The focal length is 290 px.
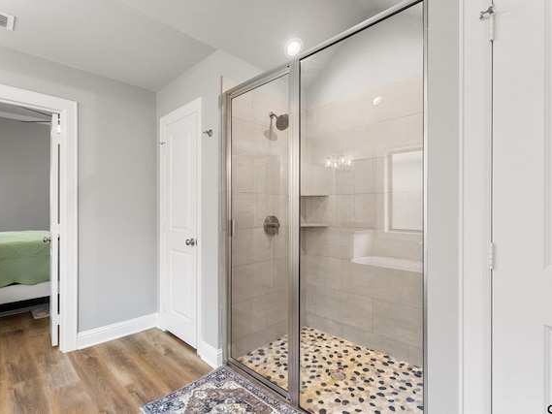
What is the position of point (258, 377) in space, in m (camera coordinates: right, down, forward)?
(-0.12, 1.23, 2.11)

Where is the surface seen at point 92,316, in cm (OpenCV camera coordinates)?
(-170, 102, 277)

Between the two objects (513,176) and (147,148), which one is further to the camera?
(147,148)

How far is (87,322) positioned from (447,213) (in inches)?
121

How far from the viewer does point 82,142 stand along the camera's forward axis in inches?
108

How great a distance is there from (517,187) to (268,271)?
1608 mm

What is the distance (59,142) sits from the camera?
2.66m

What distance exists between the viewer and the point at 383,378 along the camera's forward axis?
1.97 metres

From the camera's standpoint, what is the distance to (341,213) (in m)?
2.55

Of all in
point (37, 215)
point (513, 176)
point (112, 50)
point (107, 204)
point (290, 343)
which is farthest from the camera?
point (37, 215)

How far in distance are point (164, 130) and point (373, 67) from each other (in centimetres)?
211

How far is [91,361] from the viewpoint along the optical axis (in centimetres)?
246

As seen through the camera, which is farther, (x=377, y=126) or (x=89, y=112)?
(x=89, y=112)

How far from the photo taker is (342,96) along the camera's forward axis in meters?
2.46

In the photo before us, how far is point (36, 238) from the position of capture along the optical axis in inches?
154

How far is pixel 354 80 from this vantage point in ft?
7.80

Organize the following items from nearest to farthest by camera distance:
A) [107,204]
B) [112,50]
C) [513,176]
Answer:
[513,176] < [112,50] < [107,204]

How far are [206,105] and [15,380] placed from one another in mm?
2506

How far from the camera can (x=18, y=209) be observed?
536 centimetres

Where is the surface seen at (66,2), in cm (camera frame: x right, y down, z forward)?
(-133, -130, 190)

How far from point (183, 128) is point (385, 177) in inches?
74.0

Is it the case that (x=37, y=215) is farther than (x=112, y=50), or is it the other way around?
(x=37, y=215)

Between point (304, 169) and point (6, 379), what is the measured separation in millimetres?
2625
